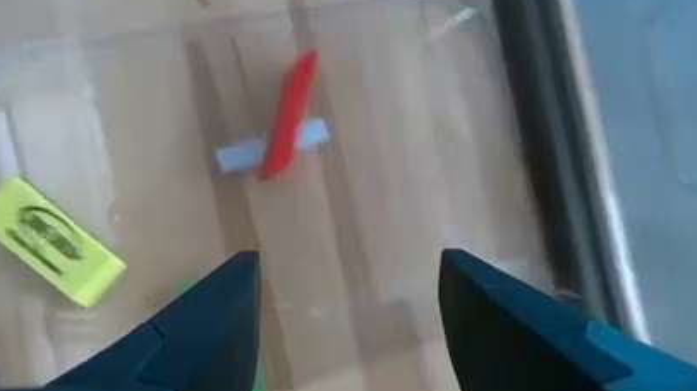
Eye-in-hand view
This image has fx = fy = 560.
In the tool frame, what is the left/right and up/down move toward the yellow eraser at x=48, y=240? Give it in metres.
0.098 m to the left / 0.031 m down
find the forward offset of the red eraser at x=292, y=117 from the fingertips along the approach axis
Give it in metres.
roughly 0.121 m
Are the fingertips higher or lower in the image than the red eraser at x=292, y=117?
lower
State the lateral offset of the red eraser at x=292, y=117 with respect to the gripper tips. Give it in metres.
0.015 m to the left
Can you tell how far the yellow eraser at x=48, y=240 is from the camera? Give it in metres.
roughly 0.190 m
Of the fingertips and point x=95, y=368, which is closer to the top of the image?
the fingertips
